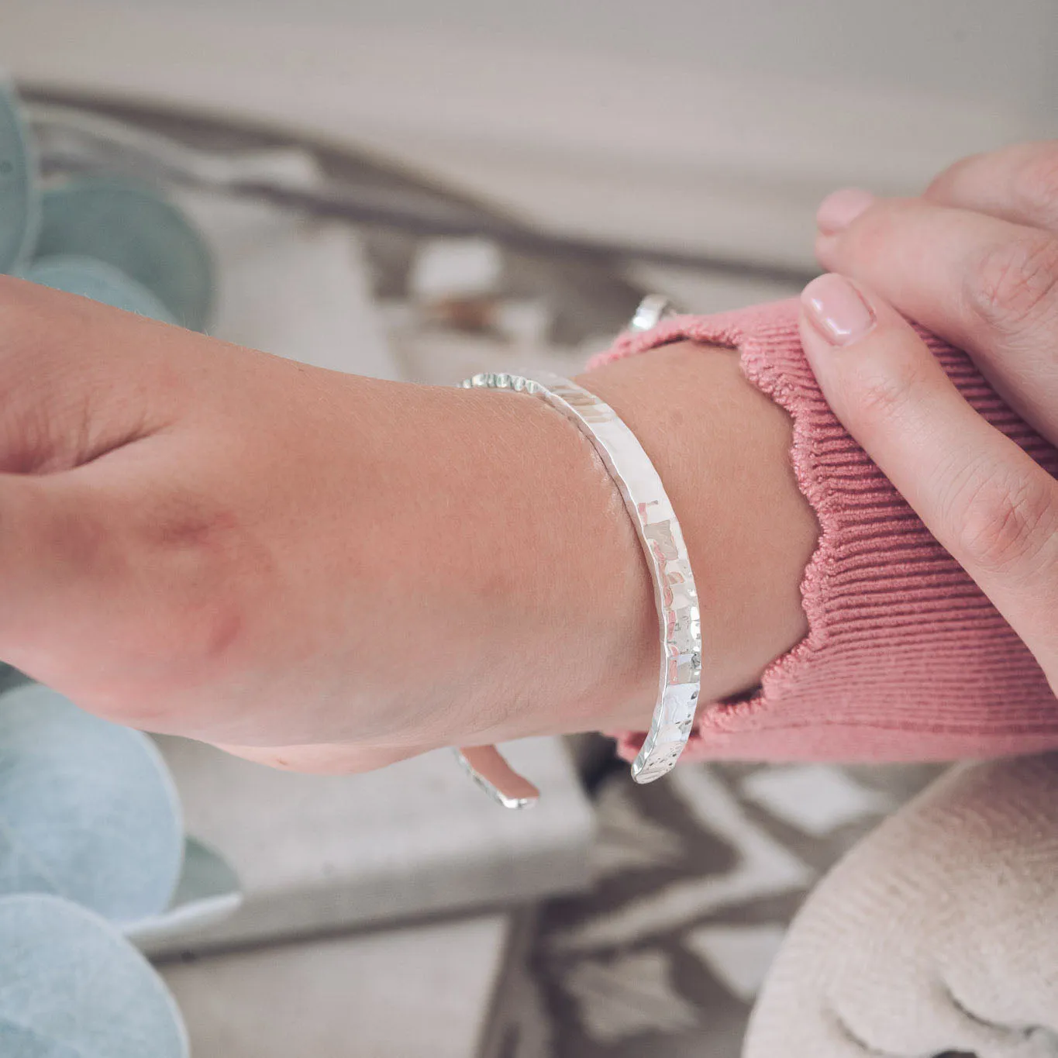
In this image, is the hammered silver bangle narrower than 36 mm? -> No.
